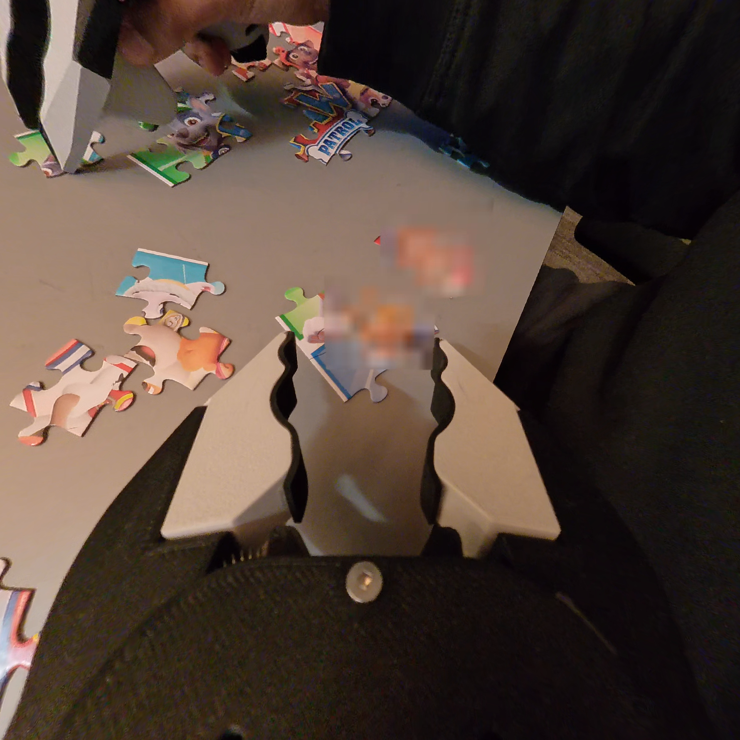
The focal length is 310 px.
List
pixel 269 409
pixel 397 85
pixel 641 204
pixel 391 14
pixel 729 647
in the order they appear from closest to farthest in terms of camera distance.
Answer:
1. pixel 269 409
2. pixel 729 647
3. pixel 391 14
4. pixel 397 85
5. pixel 641 204

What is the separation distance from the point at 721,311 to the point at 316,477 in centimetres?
21.4

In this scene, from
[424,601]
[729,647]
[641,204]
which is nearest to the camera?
[424,601]

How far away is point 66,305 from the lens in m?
0.160

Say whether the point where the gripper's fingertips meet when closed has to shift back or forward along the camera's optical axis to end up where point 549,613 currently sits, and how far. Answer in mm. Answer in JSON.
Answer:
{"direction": "back", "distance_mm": 106}

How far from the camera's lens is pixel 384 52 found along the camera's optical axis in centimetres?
20.2

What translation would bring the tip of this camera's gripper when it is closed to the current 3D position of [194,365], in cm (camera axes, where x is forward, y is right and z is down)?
(0.8, -9.1, 1.2)

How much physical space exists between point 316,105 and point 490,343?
0.242 metres

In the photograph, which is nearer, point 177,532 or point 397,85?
point 177,532

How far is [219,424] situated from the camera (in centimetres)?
8.5

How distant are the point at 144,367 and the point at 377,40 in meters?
0.242

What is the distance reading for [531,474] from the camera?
0.072 meters

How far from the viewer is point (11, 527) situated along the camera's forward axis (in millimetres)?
123

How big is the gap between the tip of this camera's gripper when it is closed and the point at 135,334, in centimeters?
12.2

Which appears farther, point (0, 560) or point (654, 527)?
point (654, 527)

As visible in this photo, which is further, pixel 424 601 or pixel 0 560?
pixel 0 560

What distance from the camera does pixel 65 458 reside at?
0.135m

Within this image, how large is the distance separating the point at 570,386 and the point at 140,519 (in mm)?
224

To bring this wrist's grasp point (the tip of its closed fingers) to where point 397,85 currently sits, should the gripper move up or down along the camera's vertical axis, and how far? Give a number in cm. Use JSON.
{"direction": "up", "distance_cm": 18.6}

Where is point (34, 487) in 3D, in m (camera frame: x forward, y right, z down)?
(0.130, -0.140, 0.049)

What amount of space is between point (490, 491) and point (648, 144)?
0.276 meters

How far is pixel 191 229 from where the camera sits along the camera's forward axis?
0.627 feet

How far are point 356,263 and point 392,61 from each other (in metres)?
0.136

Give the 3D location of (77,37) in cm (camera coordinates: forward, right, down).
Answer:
(14.2, -13.4, -15.1)

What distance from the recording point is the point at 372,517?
0.151 metres

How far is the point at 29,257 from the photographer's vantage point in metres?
0.165

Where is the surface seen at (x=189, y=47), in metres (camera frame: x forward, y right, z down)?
(0.198, -0.116, -0.206)
